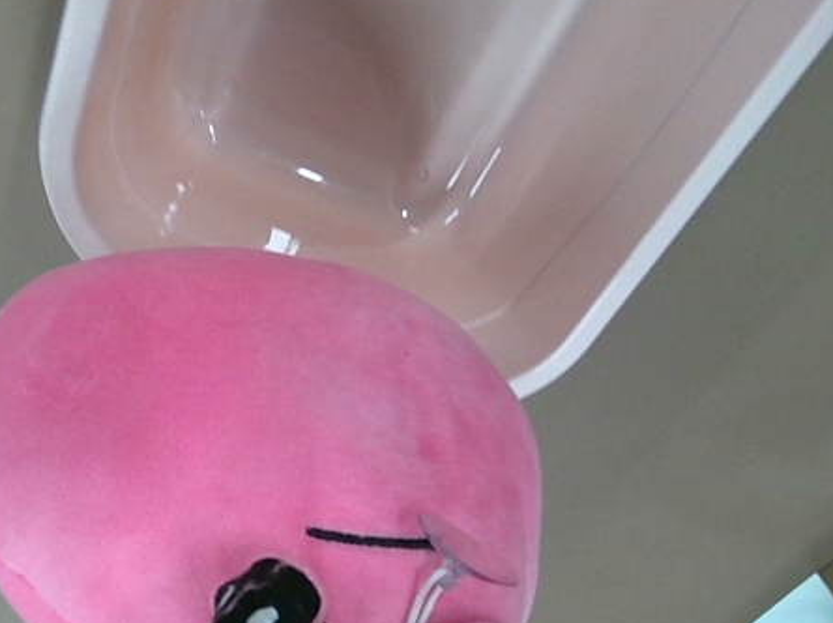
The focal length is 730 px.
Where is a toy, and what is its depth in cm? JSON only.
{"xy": [249, 446], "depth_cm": 19.0}
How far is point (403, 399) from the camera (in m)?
0.211
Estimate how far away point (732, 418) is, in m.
0.519
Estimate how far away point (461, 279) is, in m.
0.403
